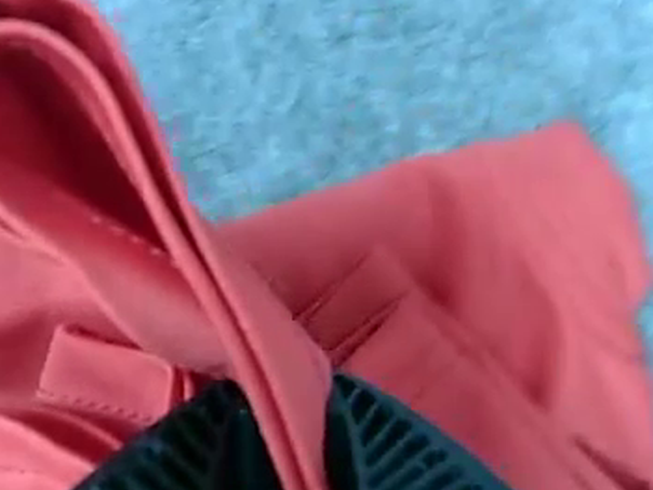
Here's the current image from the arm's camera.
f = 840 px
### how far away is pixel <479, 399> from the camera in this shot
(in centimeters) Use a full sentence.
From the viewpoint of this photo, pixel <479, 399> is 18.2cm away.

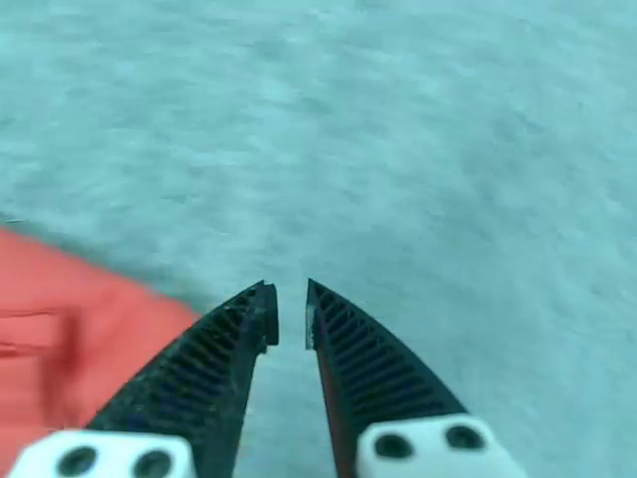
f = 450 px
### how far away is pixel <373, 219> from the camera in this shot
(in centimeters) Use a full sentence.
From the viewpoint of this photo, pixel <373, 219> is 20.6cm away.

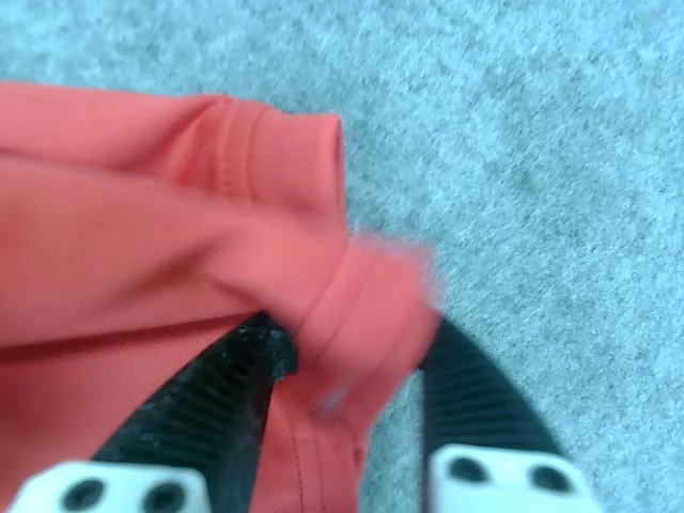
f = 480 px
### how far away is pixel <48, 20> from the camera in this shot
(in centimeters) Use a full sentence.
From the viewpoint of this photo, pixel <48, 20> is 12.1cm away.

